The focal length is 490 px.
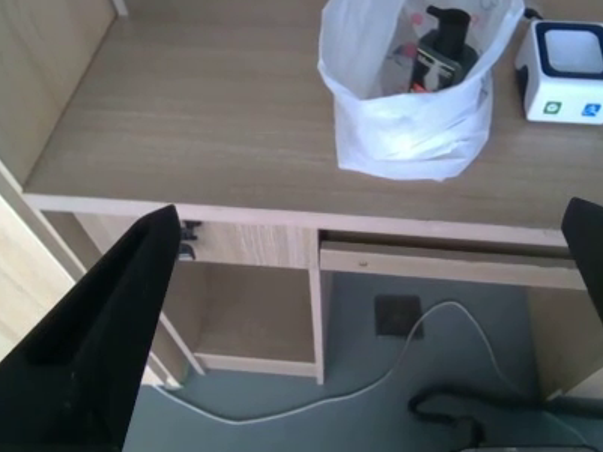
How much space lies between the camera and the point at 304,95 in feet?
2.002

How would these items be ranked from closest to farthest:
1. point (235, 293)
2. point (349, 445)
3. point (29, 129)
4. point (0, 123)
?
point (0, 123) < point (29, 129) < point (349, 445) < point (235, 293)

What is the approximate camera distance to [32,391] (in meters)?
0.076

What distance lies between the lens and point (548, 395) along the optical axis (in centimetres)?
100.5

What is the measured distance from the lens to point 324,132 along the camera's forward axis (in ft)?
1.879

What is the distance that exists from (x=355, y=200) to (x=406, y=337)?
70.5 cm

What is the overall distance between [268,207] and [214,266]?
2.144 ft

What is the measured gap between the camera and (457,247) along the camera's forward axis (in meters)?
0.585

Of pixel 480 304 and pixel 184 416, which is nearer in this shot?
pixel 184 416

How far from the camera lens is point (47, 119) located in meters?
0.574

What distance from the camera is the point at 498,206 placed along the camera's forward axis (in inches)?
19.92

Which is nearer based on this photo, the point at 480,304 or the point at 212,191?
the point at 212,191

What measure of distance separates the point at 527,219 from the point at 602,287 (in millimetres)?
420

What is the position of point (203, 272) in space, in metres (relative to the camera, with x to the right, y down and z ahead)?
(-0.207, 0.100, 1.070)

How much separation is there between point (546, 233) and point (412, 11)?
34.6 centimetres

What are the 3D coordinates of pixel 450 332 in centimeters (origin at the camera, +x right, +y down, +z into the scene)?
(34.0, 24.6, 113.5)

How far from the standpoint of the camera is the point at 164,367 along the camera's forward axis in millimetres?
983

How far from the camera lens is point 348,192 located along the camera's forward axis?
521mm

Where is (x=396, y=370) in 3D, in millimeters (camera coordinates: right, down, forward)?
(207, 319, 1092)

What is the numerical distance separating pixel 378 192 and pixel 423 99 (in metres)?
0.111

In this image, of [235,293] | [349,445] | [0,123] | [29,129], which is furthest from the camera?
[235,293]

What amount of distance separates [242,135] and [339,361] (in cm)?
69.0

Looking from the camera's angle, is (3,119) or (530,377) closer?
(3,119)
